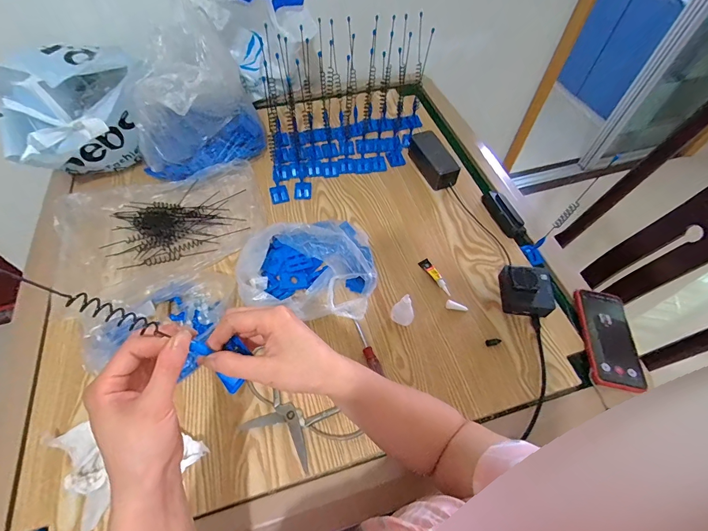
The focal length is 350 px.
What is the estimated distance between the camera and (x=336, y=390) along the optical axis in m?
0.306

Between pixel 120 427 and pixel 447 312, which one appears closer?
pixel 120 427

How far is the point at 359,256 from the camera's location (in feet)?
1.992

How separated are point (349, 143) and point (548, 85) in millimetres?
920

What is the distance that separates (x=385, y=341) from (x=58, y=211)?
0.638m

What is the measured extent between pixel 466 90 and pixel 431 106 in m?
0.699

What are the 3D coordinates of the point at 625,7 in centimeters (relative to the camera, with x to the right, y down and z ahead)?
(146.5, -139.1, 189.8)

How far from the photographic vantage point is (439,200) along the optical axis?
0.718 metres

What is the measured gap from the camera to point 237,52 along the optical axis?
81.2 cm

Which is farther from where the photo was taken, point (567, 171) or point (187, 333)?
point (567, 171)

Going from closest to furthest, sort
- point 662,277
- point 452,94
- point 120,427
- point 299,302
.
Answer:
1. point 120,427
2. point 299,302
3. point 662,277
4. point 452,94

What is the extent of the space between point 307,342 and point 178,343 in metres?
0.099

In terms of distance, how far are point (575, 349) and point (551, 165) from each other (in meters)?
1.952

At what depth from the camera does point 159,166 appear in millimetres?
688

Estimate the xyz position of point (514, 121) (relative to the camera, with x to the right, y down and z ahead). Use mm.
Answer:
(644, -579, 1417)

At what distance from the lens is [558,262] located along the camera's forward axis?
64.7 cm

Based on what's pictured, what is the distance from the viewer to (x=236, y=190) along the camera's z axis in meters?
0.713

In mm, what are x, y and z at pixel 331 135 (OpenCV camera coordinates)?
(-51, -293, 789)

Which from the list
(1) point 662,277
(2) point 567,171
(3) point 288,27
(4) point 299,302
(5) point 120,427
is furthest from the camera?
(2) point 567,171

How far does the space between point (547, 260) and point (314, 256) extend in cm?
42.9

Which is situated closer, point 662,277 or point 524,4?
point 662,277

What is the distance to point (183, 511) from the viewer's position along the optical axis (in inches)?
10.98

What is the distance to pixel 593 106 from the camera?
229.9 centimetres
